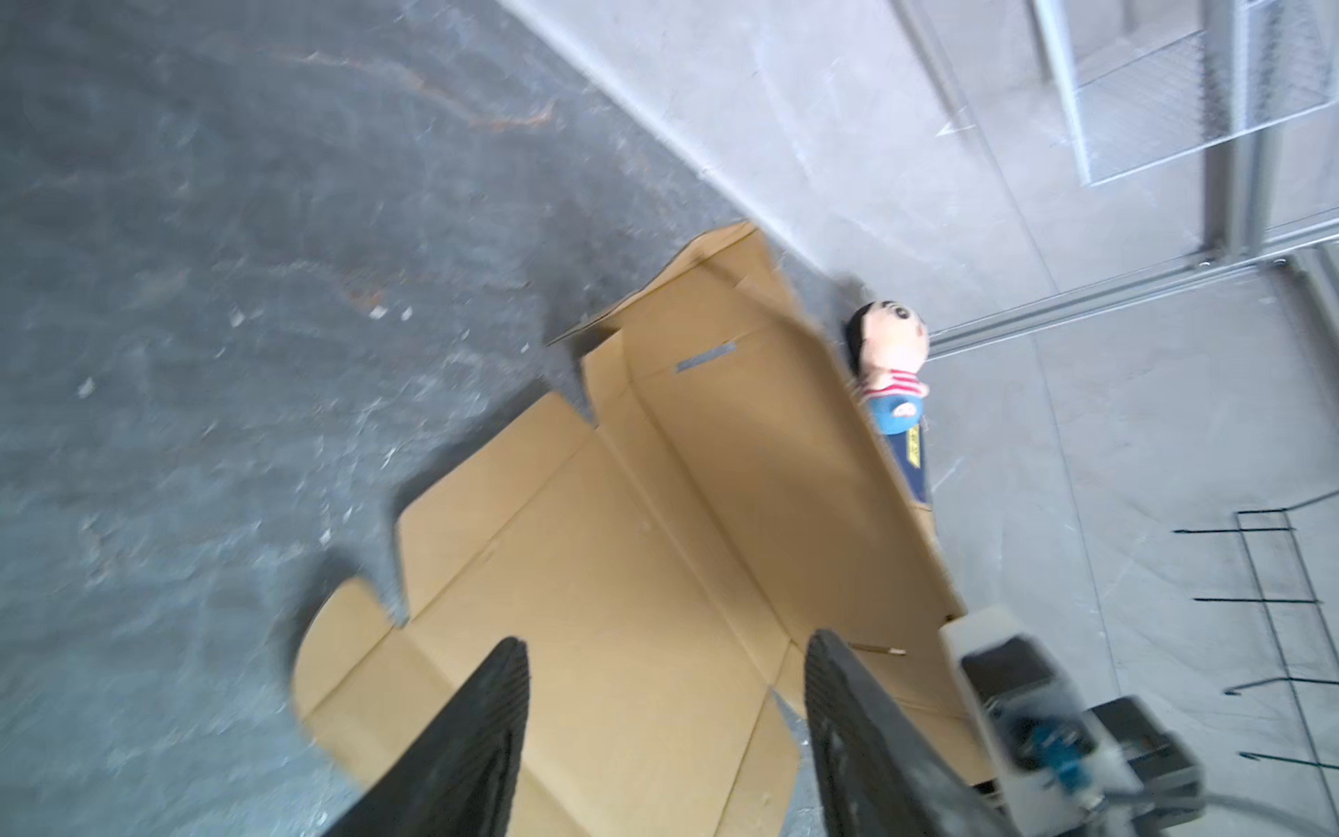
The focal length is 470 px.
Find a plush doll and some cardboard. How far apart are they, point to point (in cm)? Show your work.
Plush doll: at (886, 329), depth: about 61.6 cm
Cardboard: at (657, 542), depth: about 35.8 cm
Offset in the image plane: about 34.8 cm
Depth offset = 61.6 - 35.8 = 25.8 cm
Total distance = sqrt(offset in the image plane^2 + depth offset^2) = sqrt(34.8^2 + 25.8^2) = 43.3 cm
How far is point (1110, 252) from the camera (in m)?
0.654
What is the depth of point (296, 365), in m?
0.228
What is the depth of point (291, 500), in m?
0.216
